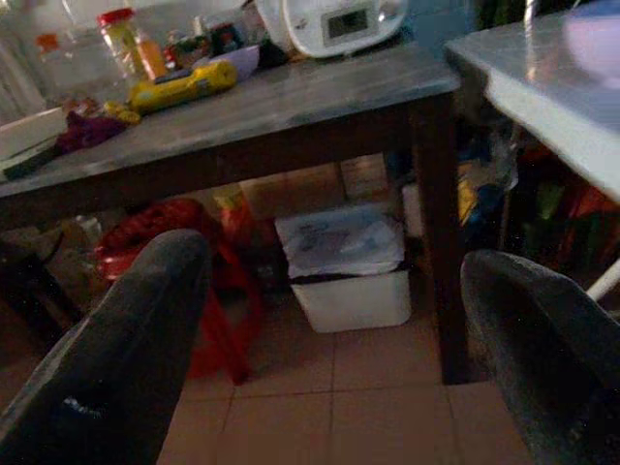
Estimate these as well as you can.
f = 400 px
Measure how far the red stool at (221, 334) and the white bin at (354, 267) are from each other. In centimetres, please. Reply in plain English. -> I'd say 37 cm.
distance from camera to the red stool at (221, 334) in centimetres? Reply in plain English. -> I'd estimate 98 cm.
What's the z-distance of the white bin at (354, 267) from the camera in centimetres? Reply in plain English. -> Roughly 97 cm.
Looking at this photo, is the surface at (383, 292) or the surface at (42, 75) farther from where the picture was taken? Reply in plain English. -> The surface at (42, 75) is more distant.
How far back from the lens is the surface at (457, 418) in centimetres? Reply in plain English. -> I'd say 85 cm.
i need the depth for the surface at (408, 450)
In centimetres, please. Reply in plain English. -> It's roughly 82 cm from the lens.
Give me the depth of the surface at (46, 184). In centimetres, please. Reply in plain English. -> The surface at (46, 184) sits about 65 cm away.
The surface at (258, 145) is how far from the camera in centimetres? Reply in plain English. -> Depth: 60 cm.
